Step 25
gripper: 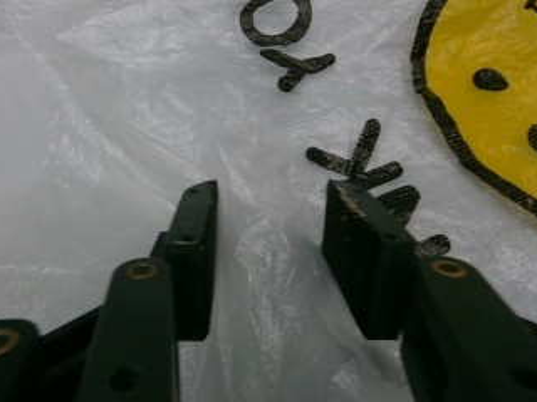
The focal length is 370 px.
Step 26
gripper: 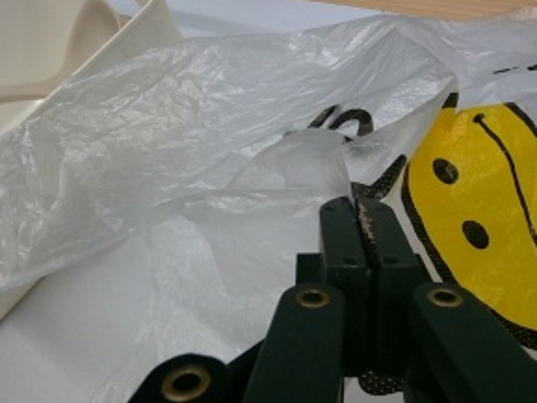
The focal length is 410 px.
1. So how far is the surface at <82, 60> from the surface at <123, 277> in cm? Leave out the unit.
26.8
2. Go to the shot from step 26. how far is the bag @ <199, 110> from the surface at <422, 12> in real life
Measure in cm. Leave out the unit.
23.6
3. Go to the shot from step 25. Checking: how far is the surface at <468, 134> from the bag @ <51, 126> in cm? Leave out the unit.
15.1
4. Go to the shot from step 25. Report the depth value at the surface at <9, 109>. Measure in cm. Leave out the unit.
13.7
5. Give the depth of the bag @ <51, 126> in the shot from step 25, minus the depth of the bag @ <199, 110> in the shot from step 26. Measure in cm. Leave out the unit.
-12.6
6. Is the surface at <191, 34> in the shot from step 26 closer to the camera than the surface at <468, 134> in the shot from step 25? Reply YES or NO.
NO
